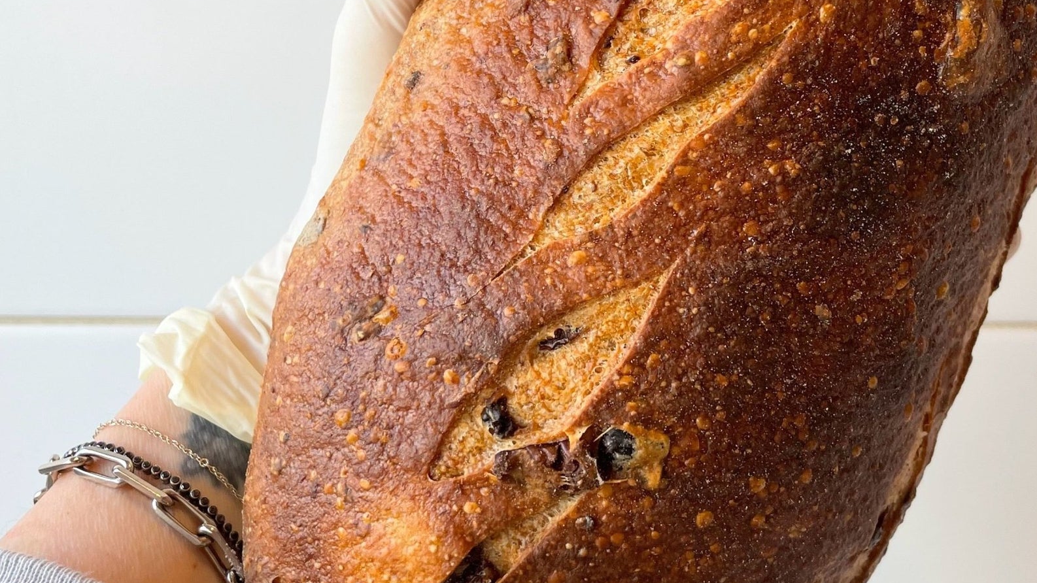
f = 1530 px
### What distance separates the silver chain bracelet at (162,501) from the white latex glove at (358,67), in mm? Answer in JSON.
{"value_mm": 131}

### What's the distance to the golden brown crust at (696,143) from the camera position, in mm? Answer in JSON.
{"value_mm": 310}

